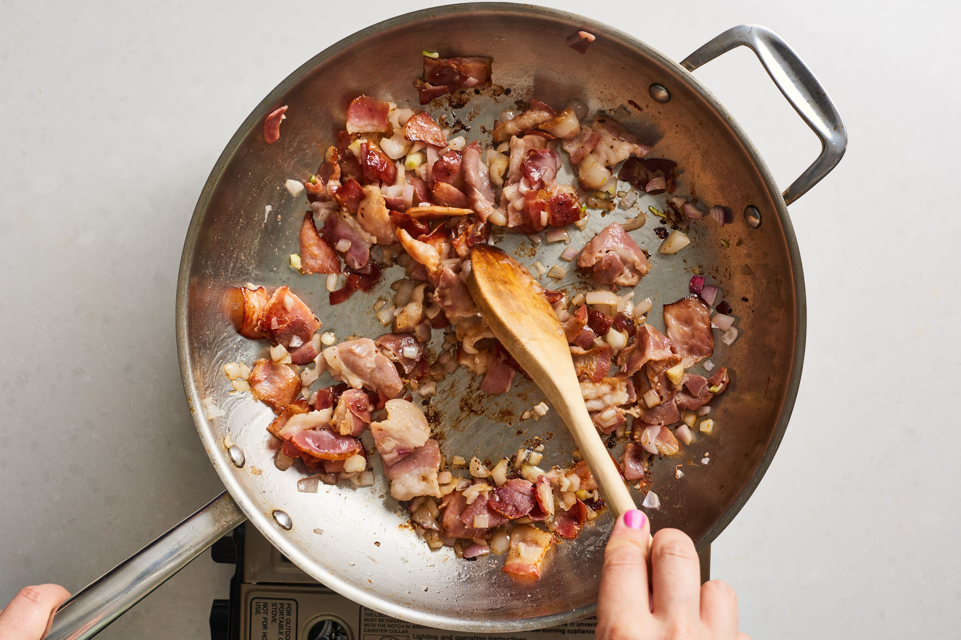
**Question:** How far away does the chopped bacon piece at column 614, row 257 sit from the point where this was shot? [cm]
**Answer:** approximately 37.0 centimetres

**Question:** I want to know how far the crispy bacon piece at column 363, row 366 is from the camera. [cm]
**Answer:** approximately 36.9 centimetres

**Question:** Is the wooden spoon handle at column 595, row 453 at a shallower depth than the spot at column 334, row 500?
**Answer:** yes

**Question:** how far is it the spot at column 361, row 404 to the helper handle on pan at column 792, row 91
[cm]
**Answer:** approximately 28.1 centimetres

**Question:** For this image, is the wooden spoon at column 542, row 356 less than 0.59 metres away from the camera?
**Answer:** yes

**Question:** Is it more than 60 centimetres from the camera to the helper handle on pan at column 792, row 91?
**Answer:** no

